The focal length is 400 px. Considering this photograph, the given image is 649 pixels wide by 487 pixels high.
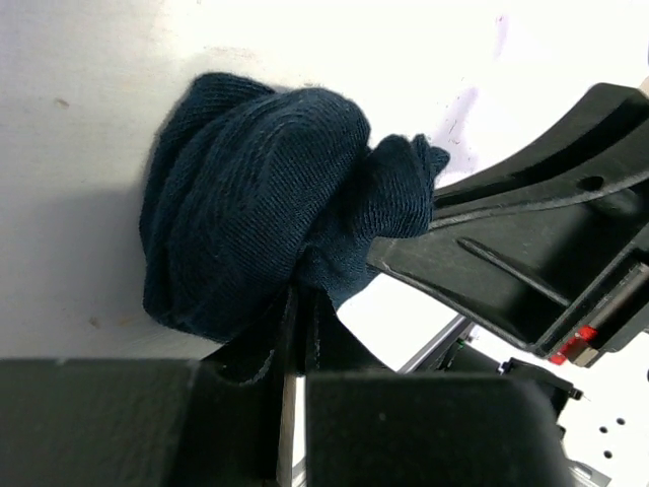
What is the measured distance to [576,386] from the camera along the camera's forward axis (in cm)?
41.5

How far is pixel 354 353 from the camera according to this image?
0.275 ft

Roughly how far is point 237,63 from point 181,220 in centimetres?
4.1

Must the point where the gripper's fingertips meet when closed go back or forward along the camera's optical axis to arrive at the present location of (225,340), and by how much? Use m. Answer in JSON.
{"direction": "back", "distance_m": 0.025}

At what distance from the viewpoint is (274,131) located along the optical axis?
0.100 meters

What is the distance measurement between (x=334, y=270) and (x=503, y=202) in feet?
0.204

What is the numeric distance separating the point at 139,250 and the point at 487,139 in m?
0.265

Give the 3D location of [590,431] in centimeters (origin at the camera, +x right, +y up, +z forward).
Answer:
(26.7, -18.5, 39.1)

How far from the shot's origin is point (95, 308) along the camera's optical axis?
95 millimetres

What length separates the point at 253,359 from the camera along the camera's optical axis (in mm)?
79

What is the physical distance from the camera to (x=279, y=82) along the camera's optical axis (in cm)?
11.0

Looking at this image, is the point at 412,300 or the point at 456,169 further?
the point at 412,300

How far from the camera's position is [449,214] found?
13.6cm

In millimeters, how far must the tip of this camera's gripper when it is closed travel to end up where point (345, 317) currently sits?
78

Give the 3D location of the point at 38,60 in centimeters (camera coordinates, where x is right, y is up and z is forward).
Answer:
(-4.8, 3.1, 6.6)

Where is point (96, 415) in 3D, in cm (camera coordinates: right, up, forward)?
(-1.8, -1.3, 3.1)

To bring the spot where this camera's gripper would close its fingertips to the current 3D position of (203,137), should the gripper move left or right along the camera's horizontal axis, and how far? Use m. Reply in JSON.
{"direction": "left", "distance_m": 0.022}

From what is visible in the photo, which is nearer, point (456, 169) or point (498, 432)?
point (498, 432)

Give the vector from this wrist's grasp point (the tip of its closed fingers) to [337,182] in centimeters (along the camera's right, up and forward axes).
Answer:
(1.0, 3.7, -2.8)

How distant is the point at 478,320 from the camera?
15.2 centimetres

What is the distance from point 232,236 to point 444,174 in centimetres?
18.1

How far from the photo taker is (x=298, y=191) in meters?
0.111

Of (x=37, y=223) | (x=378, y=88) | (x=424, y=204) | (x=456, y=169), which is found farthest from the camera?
(x=456, y=169)

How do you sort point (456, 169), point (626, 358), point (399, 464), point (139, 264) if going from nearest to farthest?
point (399, 464) → point (139, 264) → point (456, 169) → point (626, 358)

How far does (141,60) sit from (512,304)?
0.480 ft

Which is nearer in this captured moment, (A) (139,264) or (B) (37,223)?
(B) (37,223)

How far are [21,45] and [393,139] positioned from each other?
9.6 centimetres
